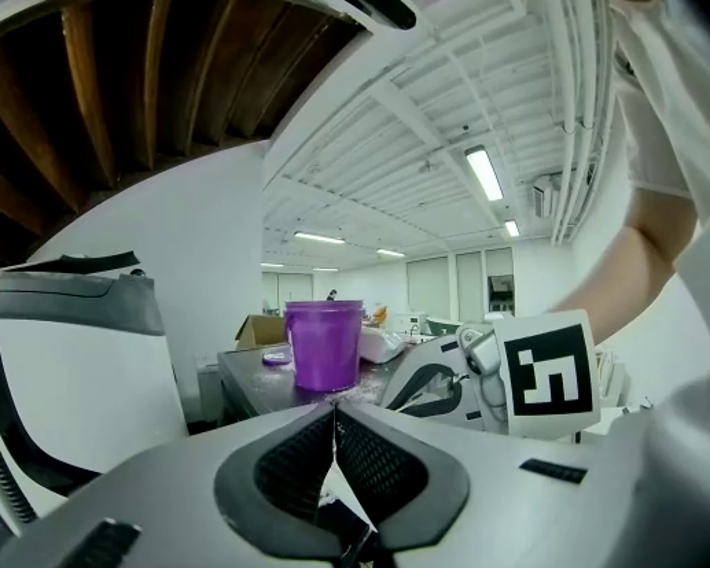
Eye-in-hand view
(1) What's the spatial distance between the purple plastic bucket near (324, 346) and the spot at (260, 209) (cm)?
Solution: 180cm
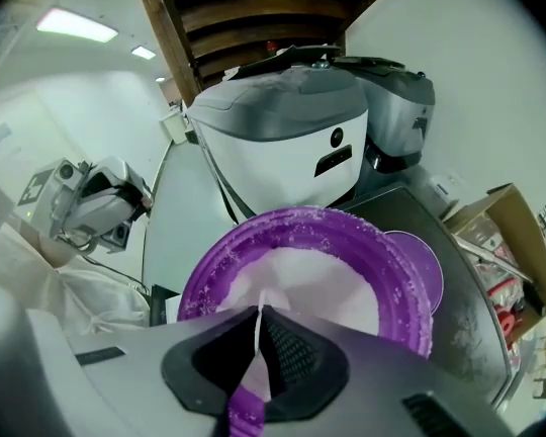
(2) What's the spatial distance between the spot at (187, 291) and the spot at (291, 146) (cm)?
Solution: 34cm
